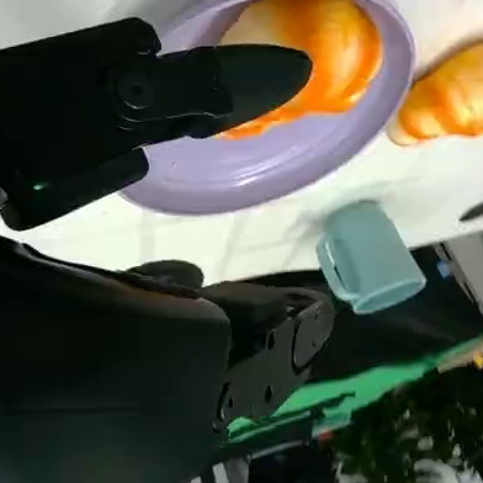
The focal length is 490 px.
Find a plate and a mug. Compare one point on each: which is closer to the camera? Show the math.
Plate: at (253, 168), depth ≈ 35.8 cm
Mug: at (370, 255), depth ≈ 46.5 cm
Depths: 35.8 < 46.5
Closer to the camera: plate
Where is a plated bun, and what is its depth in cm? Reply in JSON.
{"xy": [320, 41], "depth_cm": 22.6}
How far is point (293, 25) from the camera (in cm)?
22.4
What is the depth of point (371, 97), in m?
0.31
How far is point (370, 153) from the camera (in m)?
0.41
